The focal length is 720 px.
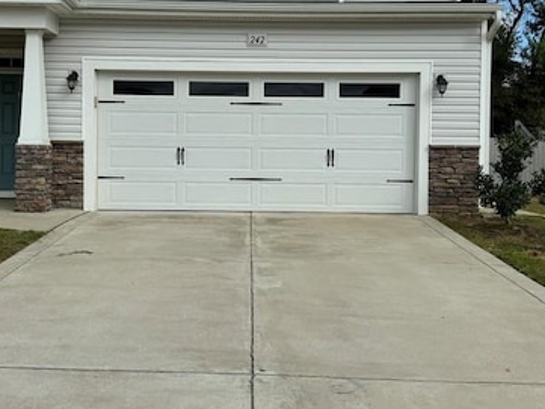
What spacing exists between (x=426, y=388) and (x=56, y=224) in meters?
7.09

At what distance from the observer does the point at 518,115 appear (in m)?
24.5

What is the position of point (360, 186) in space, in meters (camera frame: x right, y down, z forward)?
(1.47, -0.31, 12.22)

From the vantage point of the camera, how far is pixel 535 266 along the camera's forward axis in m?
8.44

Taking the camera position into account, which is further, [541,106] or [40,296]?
[541,106]

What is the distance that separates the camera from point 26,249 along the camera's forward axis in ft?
27.7

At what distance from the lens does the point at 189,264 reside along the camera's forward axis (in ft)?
25.9

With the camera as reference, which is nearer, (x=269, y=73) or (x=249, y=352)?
(x=249, y=352)

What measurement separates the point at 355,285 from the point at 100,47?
22.0 ft

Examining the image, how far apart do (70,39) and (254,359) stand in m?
8.35

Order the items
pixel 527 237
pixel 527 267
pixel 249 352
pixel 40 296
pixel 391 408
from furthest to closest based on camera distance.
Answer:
pixel 527 237, pixel 527 267, pixel 40 296, pixel 249 352, pixel 391 408

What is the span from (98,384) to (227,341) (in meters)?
1.16

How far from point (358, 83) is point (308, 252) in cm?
436

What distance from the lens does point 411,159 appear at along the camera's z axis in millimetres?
12155

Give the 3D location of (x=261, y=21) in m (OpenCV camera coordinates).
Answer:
(-0.17, -3.01, 11.77)

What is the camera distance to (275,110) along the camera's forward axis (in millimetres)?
12042

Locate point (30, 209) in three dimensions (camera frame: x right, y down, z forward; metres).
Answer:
(-3.81, 0.07, 11.30)

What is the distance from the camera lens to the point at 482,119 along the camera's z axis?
12053mm

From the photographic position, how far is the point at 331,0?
12355 mm

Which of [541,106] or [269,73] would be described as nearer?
[269,73]

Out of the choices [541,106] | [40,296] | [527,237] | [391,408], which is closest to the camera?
[391,408]

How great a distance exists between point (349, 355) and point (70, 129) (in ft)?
26.3

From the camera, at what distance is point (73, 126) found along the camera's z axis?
11765mm
